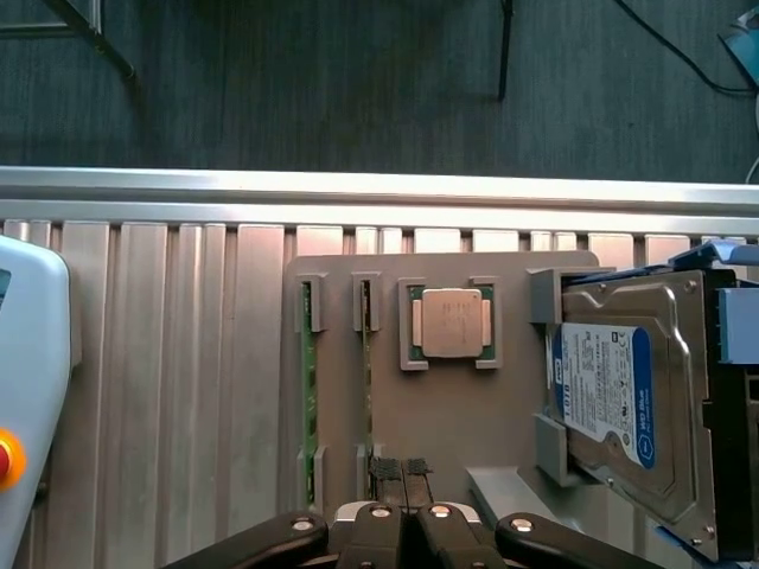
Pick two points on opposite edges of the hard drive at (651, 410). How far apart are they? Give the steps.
True span ≈ 9.9 cm
Opposite edges: (643, 277), (659, 520)
Span in pixels = √((659 - 643)² + (520 - 277)²) = 244 px
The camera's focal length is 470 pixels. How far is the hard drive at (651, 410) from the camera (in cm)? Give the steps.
Distance from the camera = focal length × true span / span in pixels = 470 × 9.9 / 244 = 19.1 cm
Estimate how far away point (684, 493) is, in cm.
17.1
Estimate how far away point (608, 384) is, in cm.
22.3
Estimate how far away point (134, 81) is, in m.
1.158
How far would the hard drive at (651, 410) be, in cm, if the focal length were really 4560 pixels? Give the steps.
Distance from the camera = focal length × true span / span in pixels = 4560 × 9.9 / 244 = 185.0 cm
